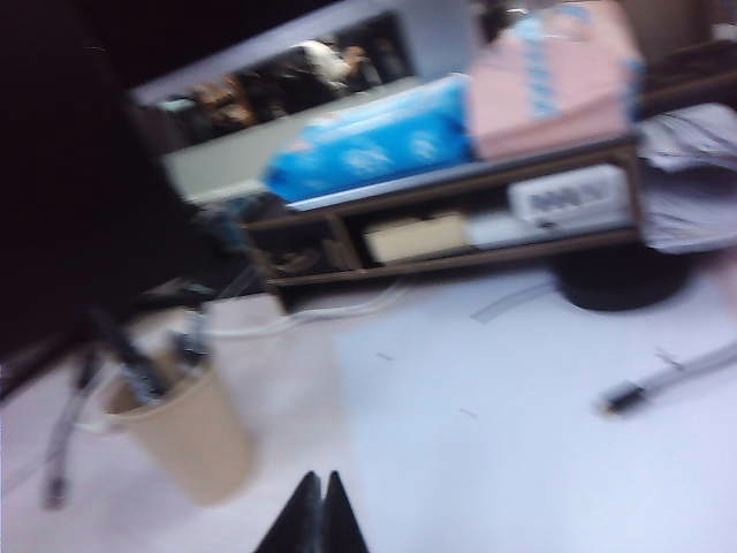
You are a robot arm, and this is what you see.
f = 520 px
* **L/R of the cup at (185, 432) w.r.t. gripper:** left
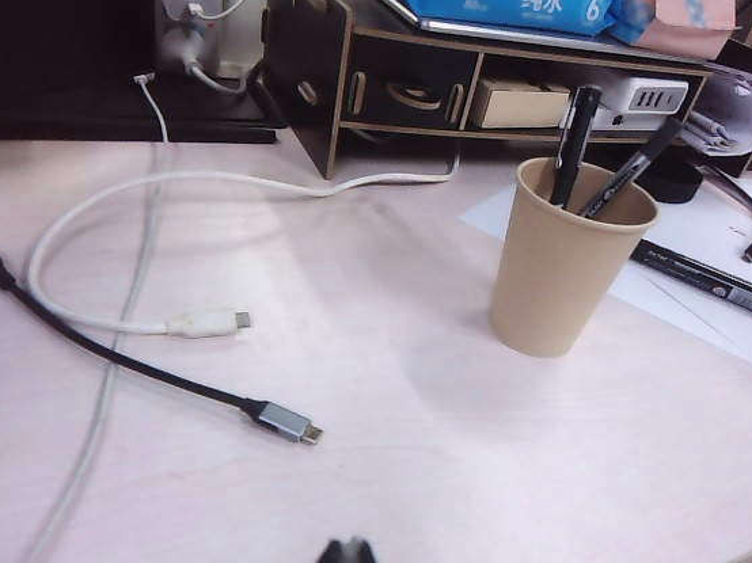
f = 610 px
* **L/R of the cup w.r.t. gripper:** right
